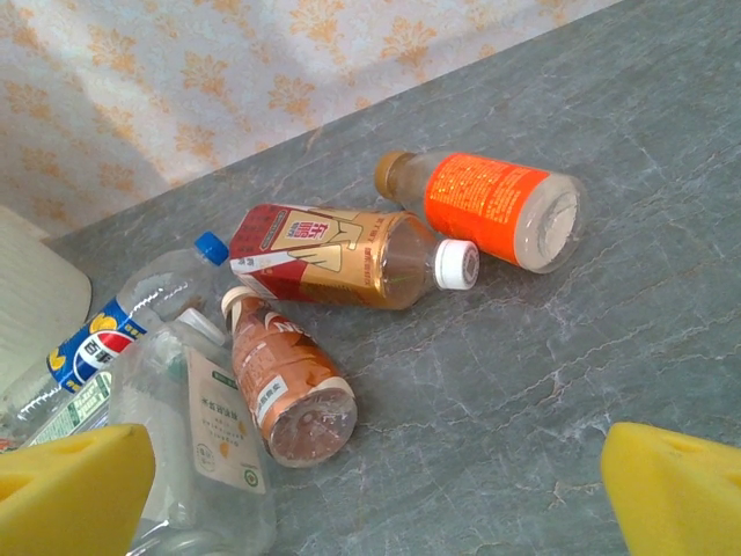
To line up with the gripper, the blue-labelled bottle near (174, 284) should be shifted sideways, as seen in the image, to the right.
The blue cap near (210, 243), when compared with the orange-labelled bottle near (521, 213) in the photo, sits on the left.
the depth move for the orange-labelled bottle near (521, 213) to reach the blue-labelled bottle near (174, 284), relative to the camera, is farther
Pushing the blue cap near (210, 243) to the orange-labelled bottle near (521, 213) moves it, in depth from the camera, closer
